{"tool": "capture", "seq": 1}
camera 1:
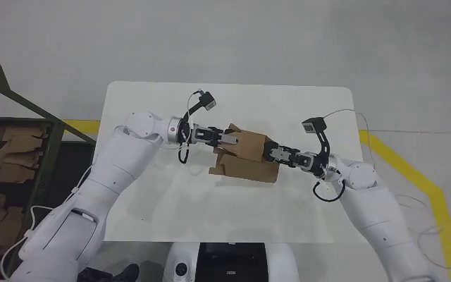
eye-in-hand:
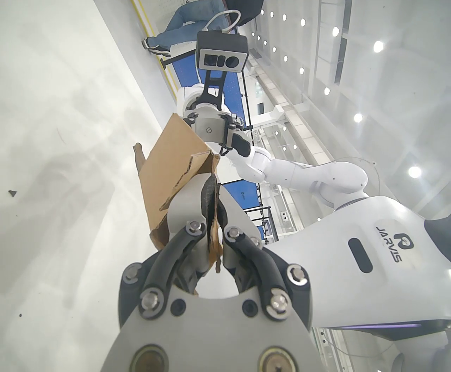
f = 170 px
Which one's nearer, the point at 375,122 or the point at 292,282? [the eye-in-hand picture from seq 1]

point at 292,282

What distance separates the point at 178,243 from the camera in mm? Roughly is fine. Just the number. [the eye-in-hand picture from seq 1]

79

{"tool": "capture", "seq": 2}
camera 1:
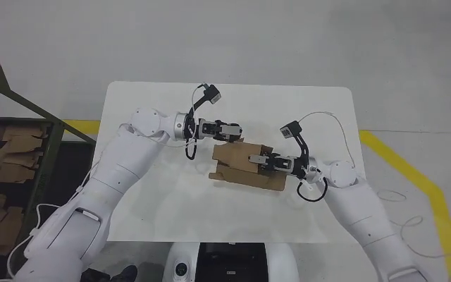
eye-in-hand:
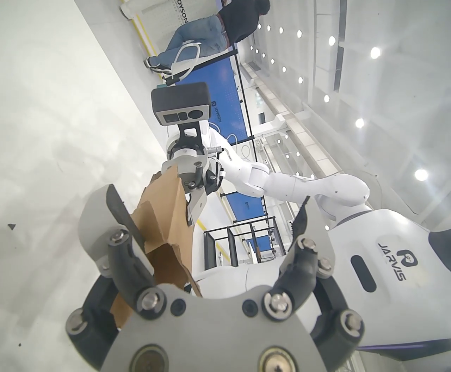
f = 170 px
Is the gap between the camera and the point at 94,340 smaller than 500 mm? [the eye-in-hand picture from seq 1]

yep

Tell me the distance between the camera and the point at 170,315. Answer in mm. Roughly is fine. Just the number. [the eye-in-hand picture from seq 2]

57

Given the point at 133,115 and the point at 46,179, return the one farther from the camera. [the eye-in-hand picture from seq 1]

point at 133,115

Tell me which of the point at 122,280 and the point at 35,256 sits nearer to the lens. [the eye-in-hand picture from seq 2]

point at 122,280

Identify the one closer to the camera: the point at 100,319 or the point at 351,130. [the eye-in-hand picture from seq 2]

point at 100,319

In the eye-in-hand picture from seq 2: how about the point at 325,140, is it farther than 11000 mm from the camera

nope

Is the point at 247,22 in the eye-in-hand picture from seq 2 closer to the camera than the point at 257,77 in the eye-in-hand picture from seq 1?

yep

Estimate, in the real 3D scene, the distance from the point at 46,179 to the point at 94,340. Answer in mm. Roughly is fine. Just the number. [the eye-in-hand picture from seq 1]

227

